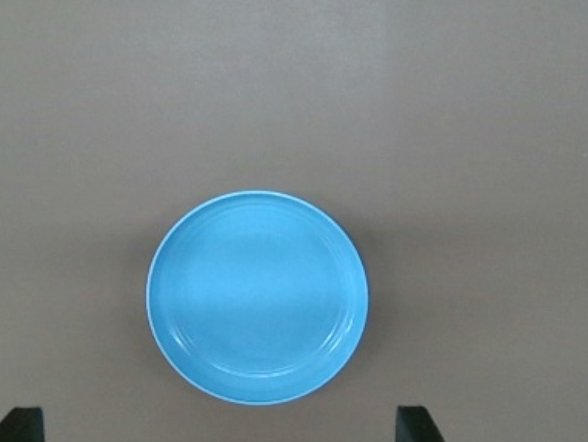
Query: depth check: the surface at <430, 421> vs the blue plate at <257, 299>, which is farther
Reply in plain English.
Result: Ranking the surface at <430, 421> and the blue plate at <257, 299> by depth, the farther comes out as the blue plate at <257, 299>.
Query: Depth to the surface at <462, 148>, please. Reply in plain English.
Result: The range from the camera to the surface at <462, 148> is 0.540 meters.
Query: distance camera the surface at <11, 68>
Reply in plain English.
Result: The camera is separated from the surface at <11, 68> by 0.515 meters.
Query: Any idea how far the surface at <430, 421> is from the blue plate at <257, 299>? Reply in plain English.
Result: From the surface at <430, 421> to the blue plate at <257, 299> it is 0.412 meters.
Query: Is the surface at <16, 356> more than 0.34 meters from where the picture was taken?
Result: yes
